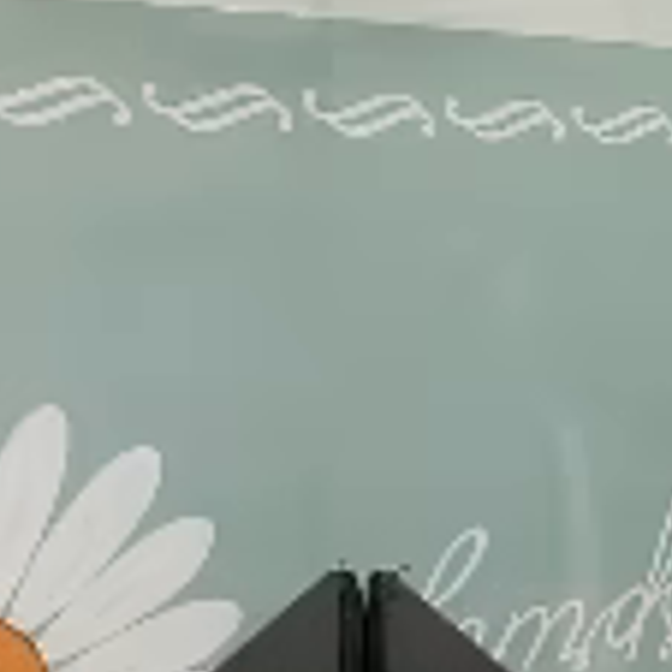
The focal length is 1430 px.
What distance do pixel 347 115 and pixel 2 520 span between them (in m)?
0.107

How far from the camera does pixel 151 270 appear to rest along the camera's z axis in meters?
0.278

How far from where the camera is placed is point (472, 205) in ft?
1.030

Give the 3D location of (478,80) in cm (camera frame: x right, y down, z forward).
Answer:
(3.1, -5.5, 31.2)

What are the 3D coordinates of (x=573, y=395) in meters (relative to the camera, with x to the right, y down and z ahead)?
(0.056, 0.014, 0.333)

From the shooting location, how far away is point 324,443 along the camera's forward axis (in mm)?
300

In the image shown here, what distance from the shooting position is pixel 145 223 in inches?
10.88

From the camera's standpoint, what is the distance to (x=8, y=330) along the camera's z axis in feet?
0.868

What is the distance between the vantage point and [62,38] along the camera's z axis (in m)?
0.265

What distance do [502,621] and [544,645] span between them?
0.014m

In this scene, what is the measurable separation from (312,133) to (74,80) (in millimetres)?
51

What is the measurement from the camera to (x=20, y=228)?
0.264m

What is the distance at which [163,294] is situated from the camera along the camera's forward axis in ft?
0.916

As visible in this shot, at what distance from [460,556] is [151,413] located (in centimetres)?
8.3

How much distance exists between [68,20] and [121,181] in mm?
31

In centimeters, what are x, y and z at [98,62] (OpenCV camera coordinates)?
(-4.4, -5.1, 26.9)

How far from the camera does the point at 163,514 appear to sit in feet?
0.927

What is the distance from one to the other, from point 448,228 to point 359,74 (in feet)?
0.128
